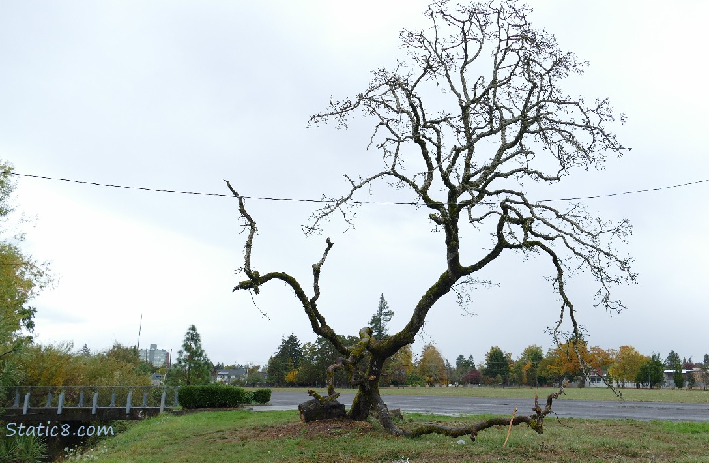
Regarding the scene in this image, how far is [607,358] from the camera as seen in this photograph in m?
70.3

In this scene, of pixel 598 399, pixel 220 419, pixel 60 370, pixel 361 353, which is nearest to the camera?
pixel 361 353

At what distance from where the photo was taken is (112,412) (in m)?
21.9

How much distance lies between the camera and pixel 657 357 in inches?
2690

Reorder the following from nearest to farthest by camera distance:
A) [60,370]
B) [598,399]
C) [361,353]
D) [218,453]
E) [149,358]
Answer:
1. [218,453]
2. [361,353]
3. [60,370]
4. [598,399]
5. [149,358]

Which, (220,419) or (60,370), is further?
(60,370)

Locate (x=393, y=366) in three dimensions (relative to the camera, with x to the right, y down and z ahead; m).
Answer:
(4.34, 15.02, 59.54)

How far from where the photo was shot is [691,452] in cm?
1040

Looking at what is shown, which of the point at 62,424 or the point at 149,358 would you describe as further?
the point at 149,358

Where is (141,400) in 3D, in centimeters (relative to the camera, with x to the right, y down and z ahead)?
(-901, 714, 2272)

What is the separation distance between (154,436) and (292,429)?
3.80 metres

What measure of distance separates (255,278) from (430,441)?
525 cm

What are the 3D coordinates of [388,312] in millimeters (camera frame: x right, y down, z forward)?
(4770, 11486, 75494)

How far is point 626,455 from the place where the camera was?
9998 millimetres

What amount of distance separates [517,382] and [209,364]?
60.8 meters

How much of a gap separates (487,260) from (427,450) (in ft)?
15.9

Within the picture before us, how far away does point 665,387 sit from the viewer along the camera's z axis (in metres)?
71.2

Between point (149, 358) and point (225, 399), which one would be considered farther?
point (149, 358)

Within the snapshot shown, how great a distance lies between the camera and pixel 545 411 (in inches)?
400

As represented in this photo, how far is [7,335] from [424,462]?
6.79 meters

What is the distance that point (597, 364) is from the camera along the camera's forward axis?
218 feet

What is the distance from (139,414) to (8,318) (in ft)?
51.5

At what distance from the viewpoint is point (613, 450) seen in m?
10.4
